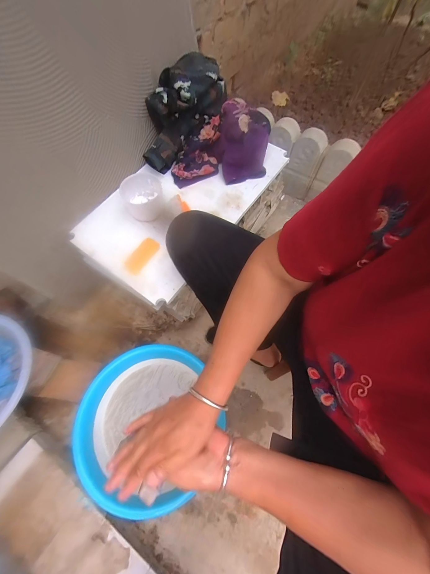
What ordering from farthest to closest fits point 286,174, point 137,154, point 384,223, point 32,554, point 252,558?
1. point 286,174
2. point 137,154
3. point 252,558
4. point 32,554
5. point 384,223

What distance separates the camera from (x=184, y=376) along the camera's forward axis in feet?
2.19

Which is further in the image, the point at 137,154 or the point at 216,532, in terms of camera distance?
the point at 137,154

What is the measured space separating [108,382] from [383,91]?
1.62m

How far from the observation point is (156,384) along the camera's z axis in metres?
0.67

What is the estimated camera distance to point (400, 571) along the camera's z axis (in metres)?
0.22

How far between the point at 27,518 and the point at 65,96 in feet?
2.87

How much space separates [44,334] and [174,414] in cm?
66.9

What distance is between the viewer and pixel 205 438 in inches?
12.43

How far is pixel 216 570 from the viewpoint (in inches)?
20.97

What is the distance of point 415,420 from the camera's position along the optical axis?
0.21m

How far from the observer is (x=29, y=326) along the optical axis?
0.78m

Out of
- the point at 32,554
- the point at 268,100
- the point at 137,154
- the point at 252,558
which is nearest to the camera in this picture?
the point at 32,554

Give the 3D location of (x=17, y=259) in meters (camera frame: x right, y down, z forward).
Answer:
(-0.497, -0.069, 0.608)

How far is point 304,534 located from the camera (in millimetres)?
265

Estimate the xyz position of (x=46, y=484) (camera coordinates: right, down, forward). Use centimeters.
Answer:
(-36.0, 42.1, 51.6)

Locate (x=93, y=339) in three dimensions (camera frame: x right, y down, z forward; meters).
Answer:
(-0.388, 0.168, 0.769)

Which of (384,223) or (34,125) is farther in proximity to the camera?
(34,125)

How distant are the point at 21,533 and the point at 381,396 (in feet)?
2.34

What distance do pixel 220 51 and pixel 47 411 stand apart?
4.561ft

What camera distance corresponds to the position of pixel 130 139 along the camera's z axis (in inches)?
26.42

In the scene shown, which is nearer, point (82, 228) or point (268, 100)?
point (82, 228)

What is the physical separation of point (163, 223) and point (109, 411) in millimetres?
516
